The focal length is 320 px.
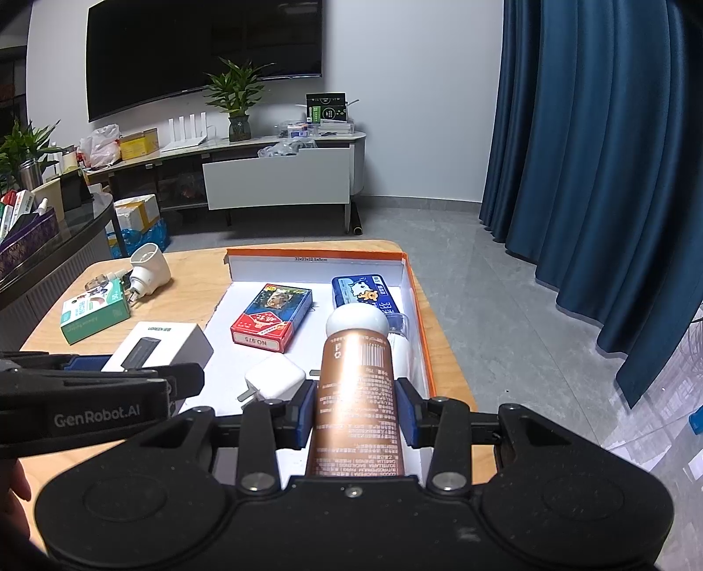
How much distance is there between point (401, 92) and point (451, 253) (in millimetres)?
842

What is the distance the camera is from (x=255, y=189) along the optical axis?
1200 mm

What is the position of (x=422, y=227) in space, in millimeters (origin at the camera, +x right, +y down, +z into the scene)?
(340, -395, 1536)

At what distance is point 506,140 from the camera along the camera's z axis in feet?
4.160

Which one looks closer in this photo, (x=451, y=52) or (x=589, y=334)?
(x=589, y=334)

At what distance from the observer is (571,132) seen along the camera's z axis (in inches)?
32.93

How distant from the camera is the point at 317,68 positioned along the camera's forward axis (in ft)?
4.035

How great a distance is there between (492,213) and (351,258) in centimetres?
136.6

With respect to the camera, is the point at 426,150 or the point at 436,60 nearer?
the point at 436,60

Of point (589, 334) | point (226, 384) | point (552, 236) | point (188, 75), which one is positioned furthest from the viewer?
point (188, 75)

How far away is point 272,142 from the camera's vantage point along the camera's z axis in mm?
1192

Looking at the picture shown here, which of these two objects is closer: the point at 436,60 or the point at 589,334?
the point at 589,334

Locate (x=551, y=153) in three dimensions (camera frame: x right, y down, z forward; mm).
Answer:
(781, -607, 1006)

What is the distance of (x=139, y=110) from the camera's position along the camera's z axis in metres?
1.283

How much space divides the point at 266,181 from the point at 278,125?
480 millimetres

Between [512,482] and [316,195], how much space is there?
1.293m

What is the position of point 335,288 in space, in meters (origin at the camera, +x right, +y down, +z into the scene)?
(-0.018, -0.022, 0.354)

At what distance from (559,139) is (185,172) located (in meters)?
1.596

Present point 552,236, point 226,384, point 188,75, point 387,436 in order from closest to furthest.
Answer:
1. point 387,436
2. point 226,384
3. point 552,236
4. point 188,75

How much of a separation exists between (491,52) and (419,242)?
108.7cm

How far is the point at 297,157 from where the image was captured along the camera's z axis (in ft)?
3.723

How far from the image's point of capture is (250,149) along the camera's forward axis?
120.9 centimetres

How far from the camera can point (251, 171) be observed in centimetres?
115.2
